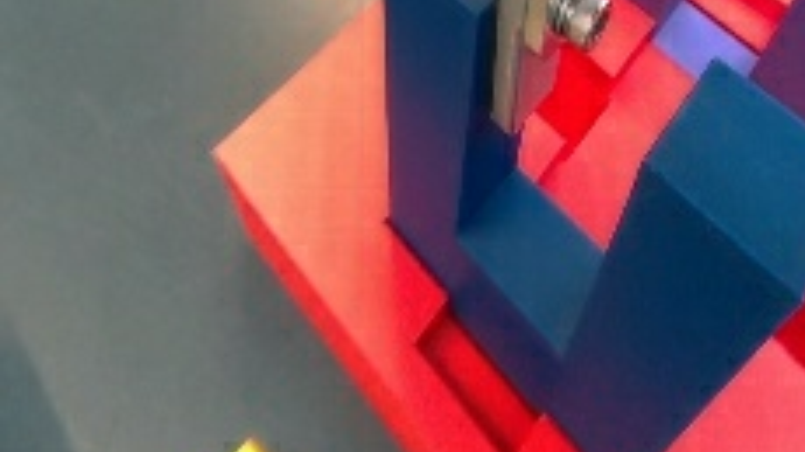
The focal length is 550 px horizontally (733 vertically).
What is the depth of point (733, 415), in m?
0.170
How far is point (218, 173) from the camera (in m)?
0.264
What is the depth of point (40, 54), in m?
0.291
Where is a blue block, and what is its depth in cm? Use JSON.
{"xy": [726, 229], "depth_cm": 9.9}
